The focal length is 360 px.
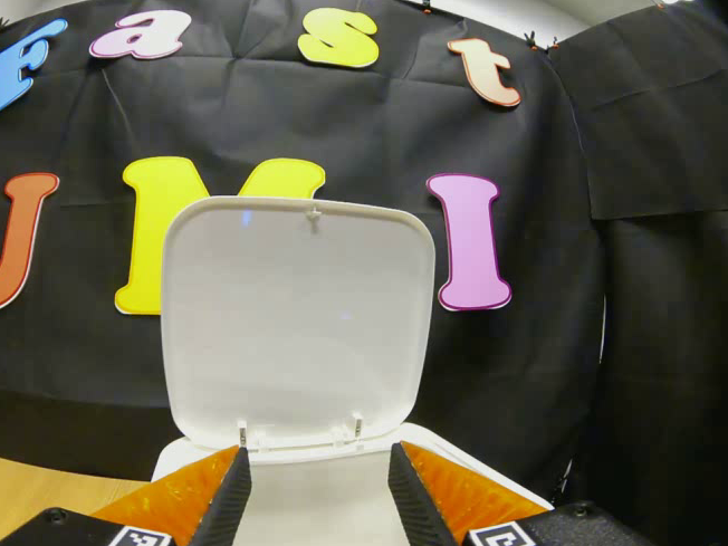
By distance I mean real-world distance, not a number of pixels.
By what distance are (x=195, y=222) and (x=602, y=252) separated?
79.1 centimetres

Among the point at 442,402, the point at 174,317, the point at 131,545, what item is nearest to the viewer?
the point at 131,545

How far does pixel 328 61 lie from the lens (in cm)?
65.5

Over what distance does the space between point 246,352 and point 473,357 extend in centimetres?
53.4

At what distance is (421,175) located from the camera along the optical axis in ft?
2.22

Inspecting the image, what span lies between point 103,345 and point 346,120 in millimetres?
629

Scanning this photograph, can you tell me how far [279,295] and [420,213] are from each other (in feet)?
1.59

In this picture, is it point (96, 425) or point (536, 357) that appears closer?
point (96, 425)

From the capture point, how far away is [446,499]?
0.09m

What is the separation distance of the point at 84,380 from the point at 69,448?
141 millimetres

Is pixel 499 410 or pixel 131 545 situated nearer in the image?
pixel 131 545

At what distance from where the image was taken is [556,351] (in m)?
0.64

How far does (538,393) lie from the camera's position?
0.64 meters

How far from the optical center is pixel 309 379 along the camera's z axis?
0.772 feet

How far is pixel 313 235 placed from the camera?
0.732 feet

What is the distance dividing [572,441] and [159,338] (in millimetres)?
948

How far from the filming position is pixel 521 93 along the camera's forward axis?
0.74 metres

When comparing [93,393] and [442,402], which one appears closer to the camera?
[93,393]

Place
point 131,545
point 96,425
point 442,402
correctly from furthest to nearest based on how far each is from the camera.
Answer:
point 442,402, point 96,425, point 131,545

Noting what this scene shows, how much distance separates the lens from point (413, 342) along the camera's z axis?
0.27 metres

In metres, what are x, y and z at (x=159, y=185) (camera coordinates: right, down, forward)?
(-0.316, -0.164, 0.481)

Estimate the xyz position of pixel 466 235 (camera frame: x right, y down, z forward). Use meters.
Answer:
(0.194, -0.083, 0.655)

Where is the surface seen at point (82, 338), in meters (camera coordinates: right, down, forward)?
(-0.413, 0.103, 0.397)
